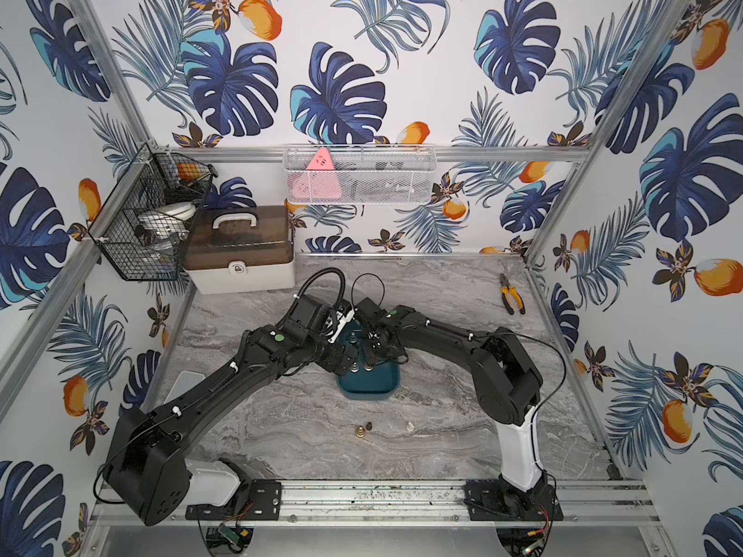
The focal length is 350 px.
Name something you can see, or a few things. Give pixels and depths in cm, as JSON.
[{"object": "black wire basket", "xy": [142, 228], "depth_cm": 85.3}, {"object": "white storage case brown lid", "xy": [236, 249], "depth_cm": 104.1}, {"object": "orange black pliers", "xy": [507, 291], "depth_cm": 113.5}, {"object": "pink triangle card", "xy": [320, 174], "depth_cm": 94.2}]
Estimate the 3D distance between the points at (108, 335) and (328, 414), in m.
0.56
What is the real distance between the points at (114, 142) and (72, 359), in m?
0.51
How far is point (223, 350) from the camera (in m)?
1.00
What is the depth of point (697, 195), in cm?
66.6
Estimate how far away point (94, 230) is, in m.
0.73
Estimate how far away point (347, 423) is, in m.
0.88
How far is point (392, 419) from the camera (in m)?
0.88
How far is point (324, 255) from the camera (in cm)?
129.8
